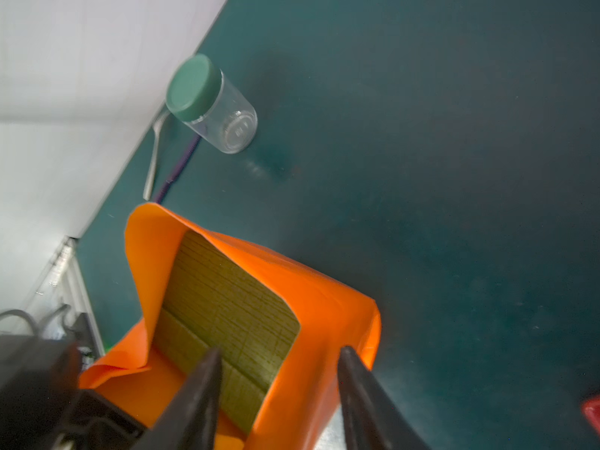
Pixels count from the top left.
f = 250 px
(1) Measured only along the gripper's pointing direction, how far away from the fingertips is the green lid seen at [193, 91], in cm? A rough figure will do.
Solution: It's 29 centimetres.
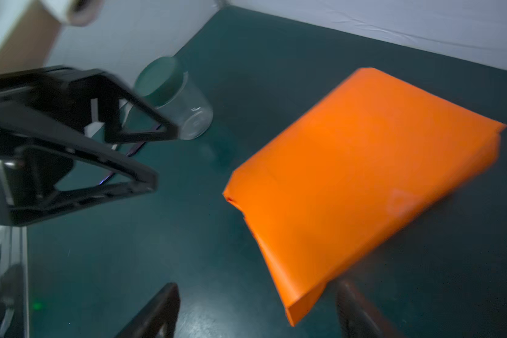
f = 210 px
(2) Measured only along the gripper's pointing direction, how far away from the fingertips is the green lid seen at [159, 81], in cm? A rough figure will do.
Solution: It's 28 centimetres.
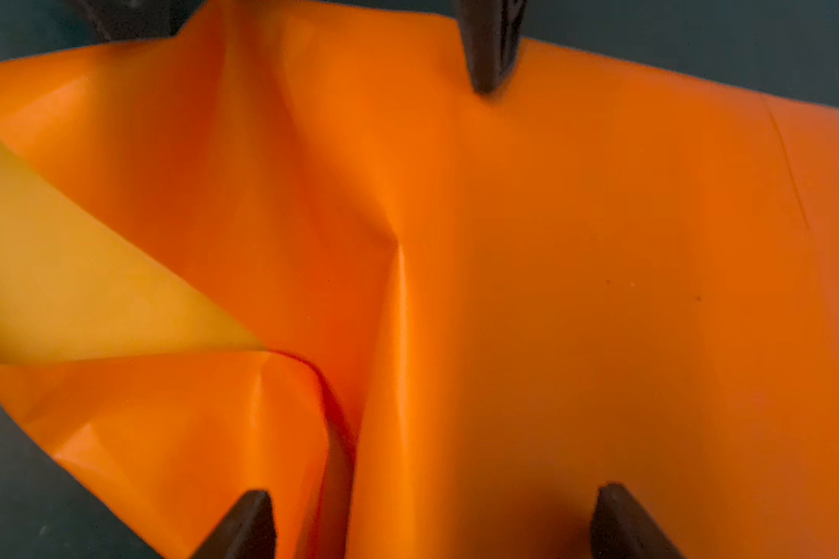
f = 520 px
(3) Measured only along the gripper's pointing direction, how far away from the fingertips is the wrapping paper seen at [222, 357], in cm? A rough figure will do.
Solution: It's 5 centimetres.
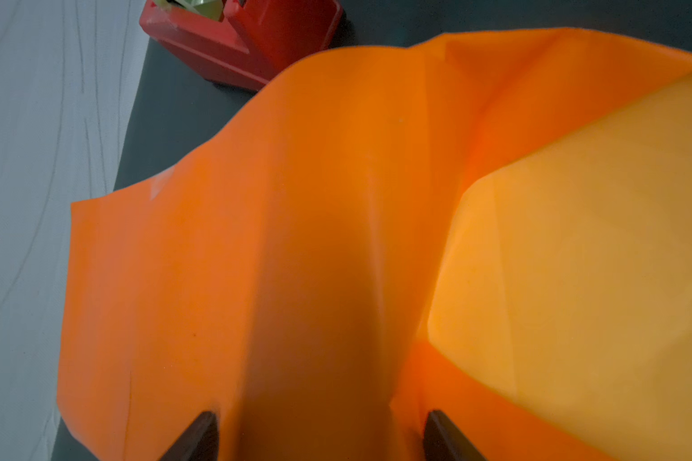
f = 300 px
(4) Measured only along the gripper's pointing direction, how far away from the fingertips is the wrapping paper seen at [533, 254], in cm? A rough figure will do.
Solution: It's 4 centimetres.
